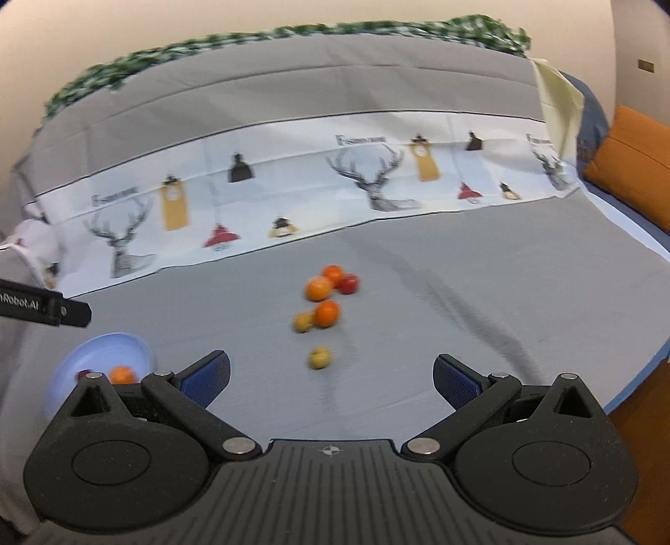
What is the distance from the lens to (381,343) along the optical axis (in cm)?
38.4

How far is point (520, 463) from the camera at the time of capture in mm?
46

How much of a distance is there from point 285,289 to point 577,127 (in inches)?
41.75

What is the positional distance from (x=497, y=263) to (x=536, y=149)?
1.814ft

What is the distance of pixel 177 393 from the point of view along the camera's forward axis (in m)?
0.076

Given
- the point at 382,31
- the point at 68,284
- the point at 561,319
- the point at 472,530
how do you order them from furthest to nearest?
1. the point at 382,31
2. the point at 68,284
3. the point at 561,319
4. the point at 472,530

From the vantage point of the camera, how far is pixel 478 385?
88 millimetres

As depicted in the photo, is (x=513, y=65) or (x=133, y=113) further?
(x=513, y=65)

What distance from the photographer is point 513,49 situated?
67.7cm

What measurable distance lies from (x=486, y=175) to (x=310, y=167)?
0.478 metres

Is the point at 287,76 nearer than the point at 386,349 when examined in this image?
No

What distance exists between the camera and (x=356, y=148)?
0.685 metres

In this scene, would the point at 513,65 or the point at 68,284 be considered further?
the point at 513,65

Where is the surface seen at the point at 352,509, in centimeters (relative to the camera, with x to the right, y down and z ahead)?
(0.3, 3.7, 4.1)

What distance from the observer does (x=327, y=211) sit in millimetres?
677

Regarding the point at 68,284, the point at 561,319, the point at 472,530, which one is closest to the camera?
the point at 472,530

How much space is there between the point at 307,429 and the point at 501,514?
290mm

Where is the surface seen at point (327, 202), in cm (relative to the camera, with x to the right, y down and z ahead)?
(-1.3, -17.6, 68.9)

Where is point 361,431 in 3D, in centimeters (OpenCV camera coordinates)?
(2.8, 15.0, 28.8)

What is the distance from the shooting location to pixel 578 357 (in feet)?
1.014

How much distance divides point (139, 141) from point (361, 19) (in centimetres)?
68.8

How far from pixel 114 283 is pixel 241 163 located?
0.383m

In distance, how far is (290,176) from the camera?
0.672 m
